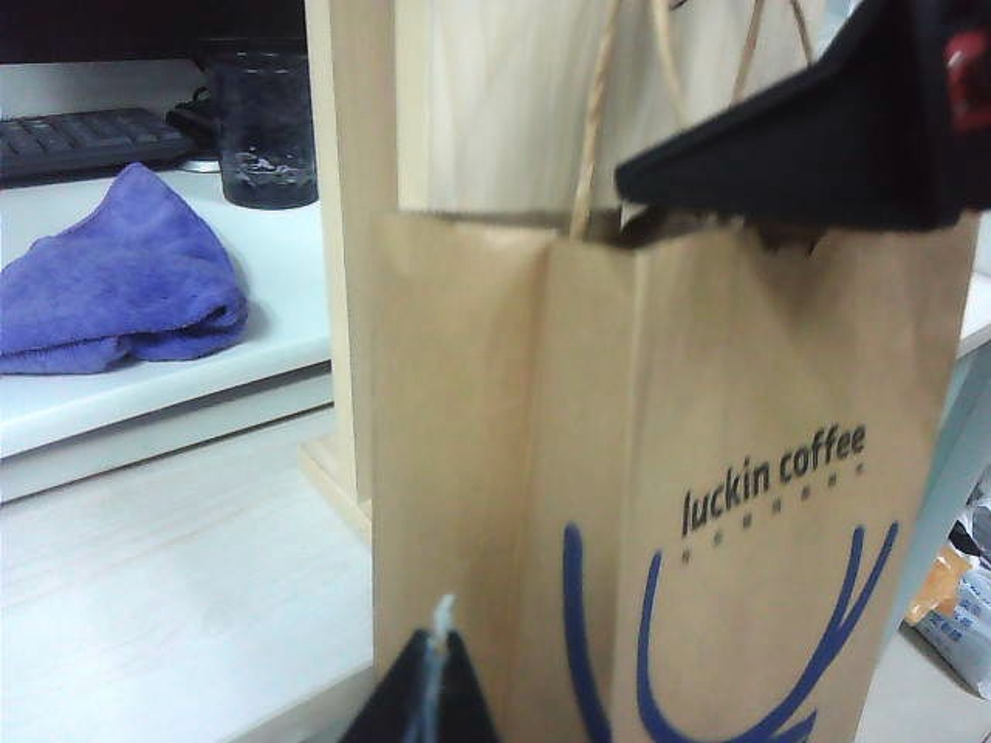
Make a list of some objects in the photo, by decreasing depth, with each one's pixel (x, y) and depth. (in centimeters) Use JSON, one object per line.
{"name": "black keyboard", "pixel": [54, 144], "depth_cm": 52.7}
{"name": "dark glass cup", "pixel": [262, 102], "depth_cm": 49.7}
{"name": "blue cloth", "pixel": [143, 276], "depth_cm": 33.6}
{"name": "wooden frame", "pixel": [350, 44], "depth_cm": 23.1}

